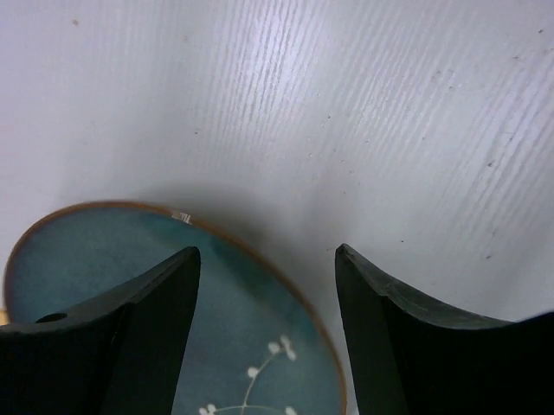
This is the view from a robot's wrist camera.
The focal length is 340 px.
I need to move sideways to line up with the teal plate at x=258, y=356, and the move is 0.6 cm left.
